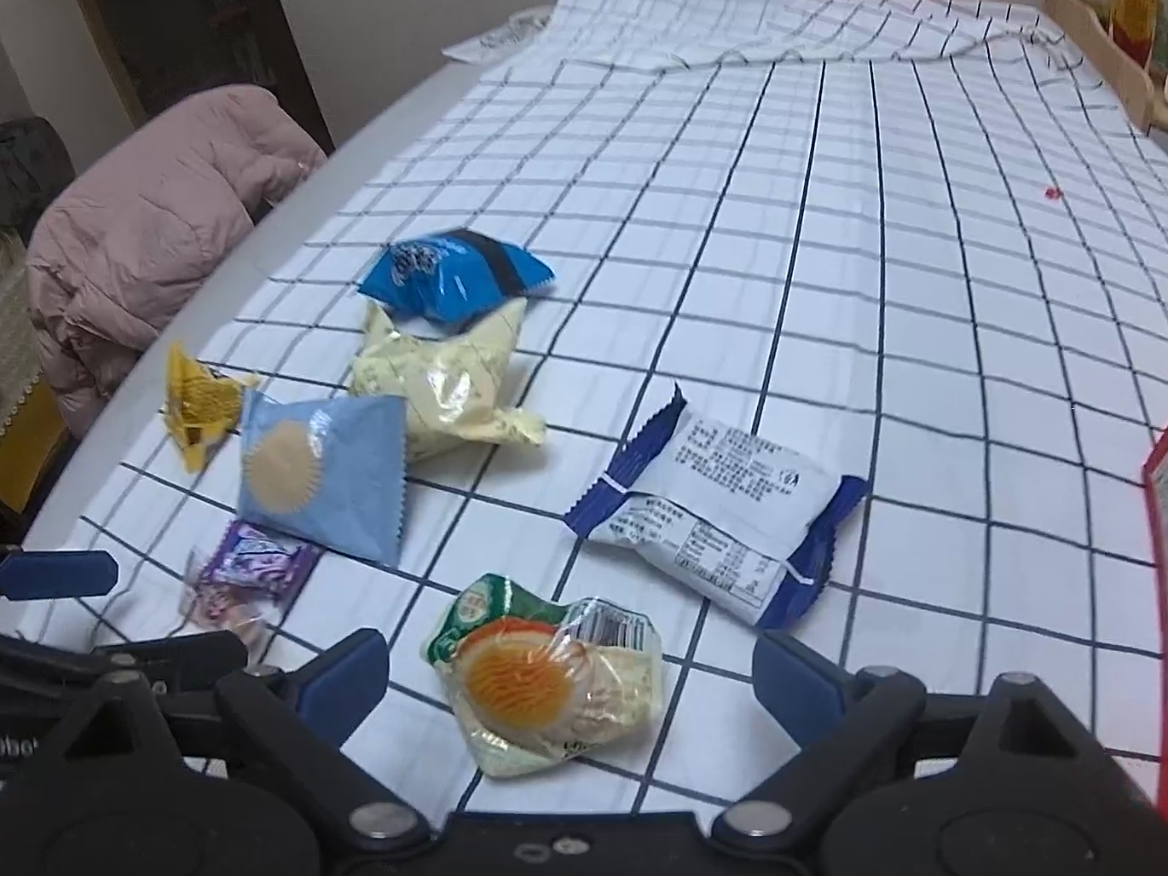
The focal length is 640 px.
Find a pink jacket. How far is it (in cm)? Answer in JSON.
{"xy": [143, 226], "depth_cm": 70.3}
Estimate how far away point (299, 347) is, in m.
0.314
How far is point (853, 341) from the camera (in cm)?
25.4
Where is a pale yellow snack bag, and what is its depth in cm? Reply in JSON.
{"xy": [447, 379], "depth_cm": 22.3}
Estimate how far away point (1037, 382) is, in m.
0.225
